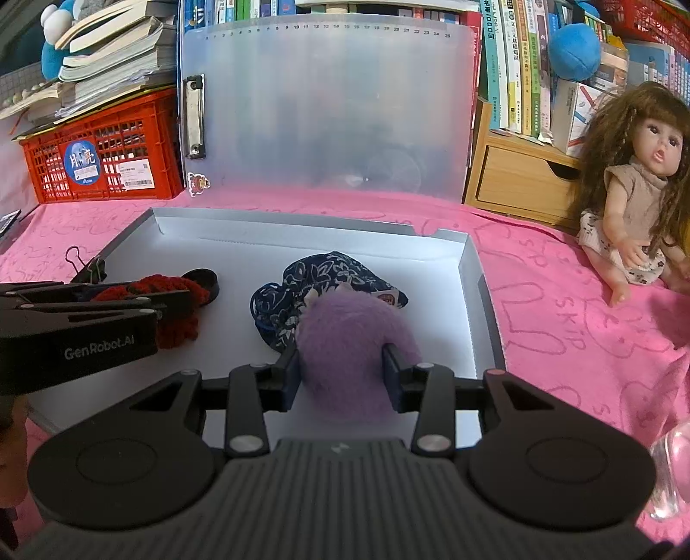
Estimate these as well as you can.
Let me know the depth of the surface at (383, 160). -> 335 mm
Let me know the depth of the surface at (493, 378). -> 81 mm
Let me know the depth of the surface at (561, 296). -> 238 mm
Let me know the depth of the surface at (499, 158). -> 322 mm
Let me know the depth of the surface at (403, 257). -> 261 mm
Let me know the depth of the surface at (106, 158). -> 352 mm
